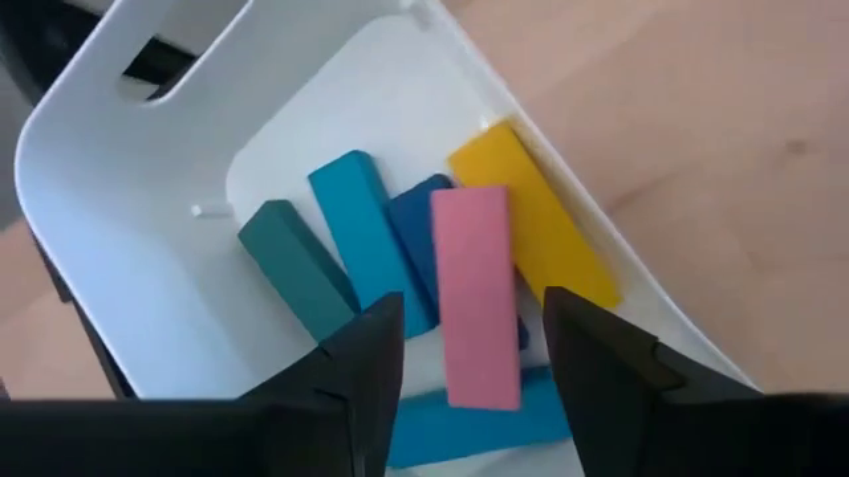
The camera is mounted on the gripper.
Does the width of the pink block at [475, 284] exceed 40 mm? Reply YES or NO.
NO.
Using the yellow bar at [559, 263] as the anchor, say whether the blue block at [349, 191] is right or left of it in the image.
Left.
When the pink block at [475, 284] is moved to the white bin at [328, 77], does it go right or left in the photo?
Left.
